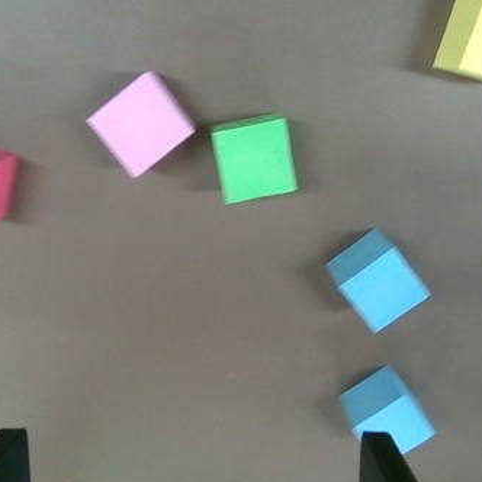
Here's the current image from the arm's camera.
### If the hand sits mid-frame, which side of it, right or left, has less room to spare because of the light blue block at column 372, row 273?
right

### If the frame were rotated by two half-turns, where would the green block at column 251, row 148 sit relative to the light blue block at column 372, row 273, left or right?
left

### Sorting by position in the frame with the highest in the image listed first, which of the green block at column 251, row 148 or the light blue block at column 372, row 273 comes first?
the green block

